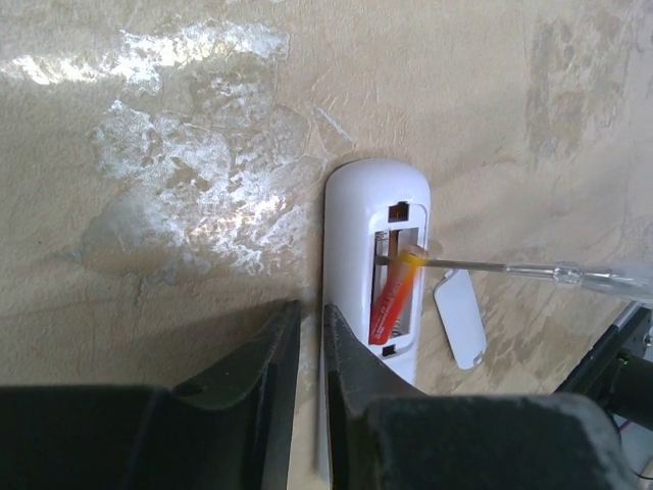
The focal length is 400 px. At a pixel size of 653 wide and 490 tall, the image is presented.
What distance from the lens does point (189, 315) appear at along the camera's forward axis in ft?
0.418

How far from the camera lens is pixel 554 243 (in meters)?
0.280

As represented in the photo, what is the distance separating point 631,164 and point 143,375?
0.398 meters

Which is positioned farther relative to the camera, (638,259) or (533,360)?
(638,259)

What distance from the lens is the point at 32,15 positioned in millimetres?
89

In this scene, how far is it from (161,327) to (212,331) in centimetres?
1.7

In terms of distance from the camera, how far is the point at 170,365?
5.01 inches

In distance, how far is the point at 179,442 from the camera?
0.040 meters

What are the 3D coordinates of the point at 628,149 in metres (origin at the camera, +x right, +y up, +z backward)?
(0.245, 0.082, -0.327)

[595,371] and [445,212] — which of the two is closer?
[445,212]

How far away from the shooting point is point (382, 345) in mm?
155

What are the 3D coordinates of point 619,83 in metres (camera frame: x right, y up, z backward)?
(0.210, 0.121, -0.288)

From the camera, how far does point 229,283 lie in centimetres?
13.3

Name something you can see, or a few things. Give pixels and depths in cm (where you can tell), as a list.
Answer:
- remote control [352, 209]: 13.9 cm
- clear-handled screwdriver [540, 272]
- tilted battery [393, 300]: 15.0 cm

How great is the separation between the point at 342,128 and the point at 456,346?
138 mm

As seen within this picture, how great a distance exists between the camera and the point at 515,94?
21.0cm

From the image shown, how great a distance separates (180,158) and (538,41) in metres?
0.202
